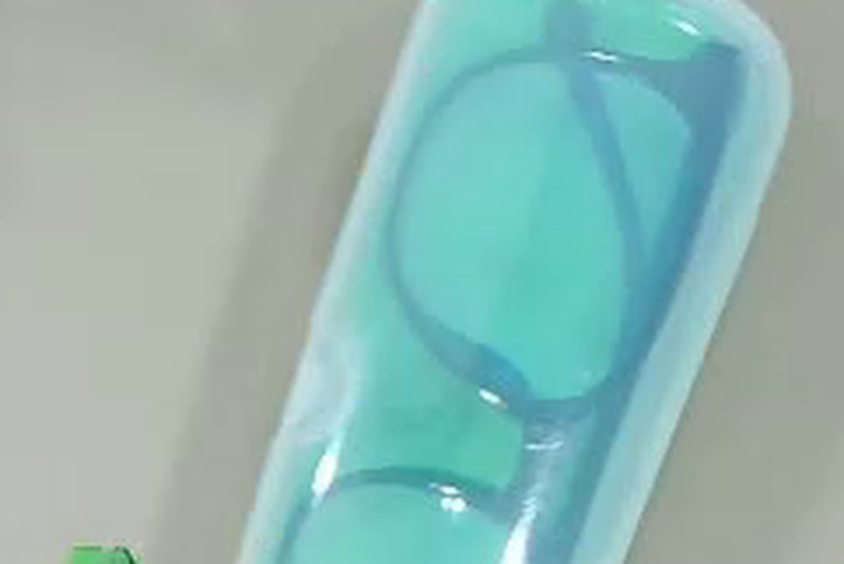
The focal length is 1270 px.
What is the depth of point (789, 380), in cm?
22.8
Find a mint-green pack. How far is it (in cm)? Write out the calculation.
Position in the image: (502, 446)
Edge pixels: (306, 354), (658, 473)
Size in pixels = √((658 − 306)² + (473 − 354)²) = 372 px
Physical size ≈ 6.5 cm
Depth = focal length × physical size / size in pixels = 1270 × 6.5 / 372 = 22.2 cm
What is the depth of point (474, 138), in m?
0.20
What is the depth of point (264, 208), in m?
0.21
